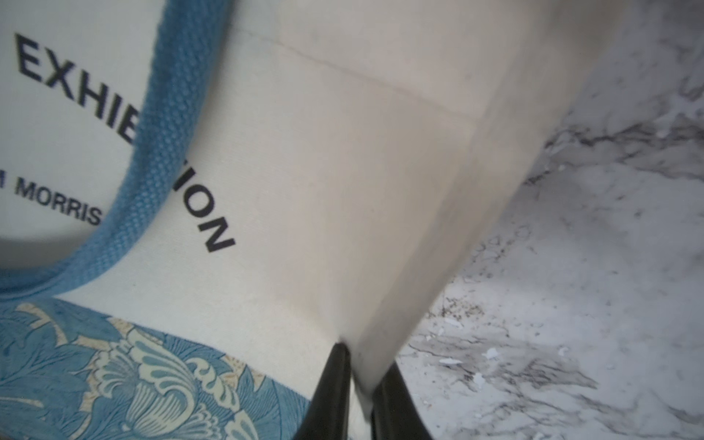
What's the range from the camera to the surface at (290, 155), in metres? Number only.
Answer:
0.081
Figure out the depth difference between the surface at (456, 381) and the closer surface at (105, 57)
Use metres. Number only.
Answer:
0.070
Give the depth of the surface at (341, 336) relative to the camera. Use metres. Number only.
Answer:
0.115
